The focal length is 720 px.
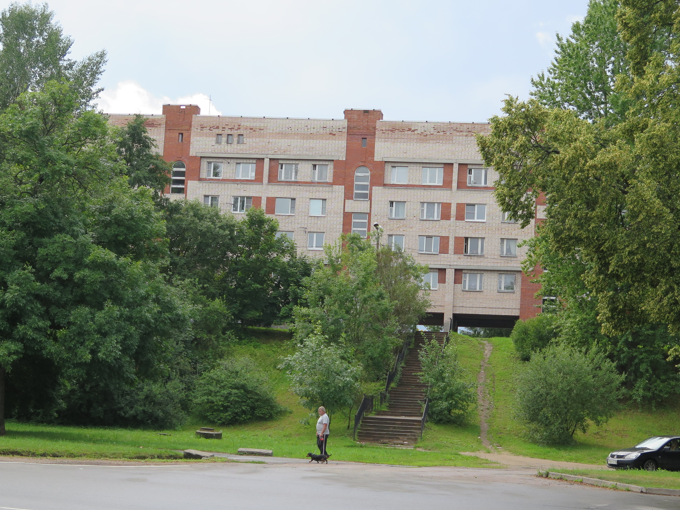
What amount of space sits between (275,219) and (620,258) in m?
38.7

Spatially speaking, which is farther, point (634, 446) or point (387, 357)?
point (387, 357)

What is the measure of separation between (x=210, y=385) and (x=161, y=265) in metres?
8.17

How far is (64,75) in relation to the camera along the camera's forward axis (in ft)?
134

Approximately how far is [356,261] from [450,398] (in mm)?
8978

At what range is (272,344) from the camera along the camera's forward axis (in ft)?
158

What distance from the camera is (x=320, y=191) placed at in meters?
55.7

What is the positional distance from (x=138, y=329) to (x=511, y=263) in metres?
35.9

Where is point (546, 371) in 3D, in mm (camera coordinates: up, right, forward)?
(-5019, 8924, 30889)

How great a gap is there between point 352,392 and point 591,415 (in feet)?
34.3

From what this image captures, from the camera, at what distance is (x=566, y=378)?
3066 cm

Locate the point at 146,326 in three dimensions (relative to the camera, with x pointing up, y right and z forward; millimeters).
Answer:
(-2376, -6456, 23784)

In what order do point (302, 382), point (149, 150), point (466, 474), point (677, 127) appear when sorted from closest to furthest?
point (677, 127), point (466, 474), point (302, 382), point (149, 150)

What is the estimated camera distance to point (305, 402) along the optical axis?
31.4 meters

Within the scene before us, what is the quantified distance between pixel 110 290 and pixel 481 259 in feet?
117

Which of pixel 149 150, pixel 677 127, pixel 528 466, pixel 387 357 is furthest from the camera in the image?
pixel 149 150

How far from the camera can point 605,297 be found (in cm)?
1731

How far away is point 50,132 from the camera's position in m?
23.7

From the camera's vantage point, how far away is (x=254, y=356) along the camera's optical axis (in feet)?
150

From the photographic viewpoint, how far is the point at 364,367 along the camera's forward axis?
120 feet

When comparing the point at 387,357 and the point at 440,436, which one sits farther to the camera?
the point at 387,357

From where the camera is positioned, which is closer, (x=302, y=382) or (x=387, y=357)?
(x=302, y=382)

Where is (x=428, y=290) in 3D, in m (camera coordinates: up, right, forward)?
(-2.53, 6.32, 51.19)
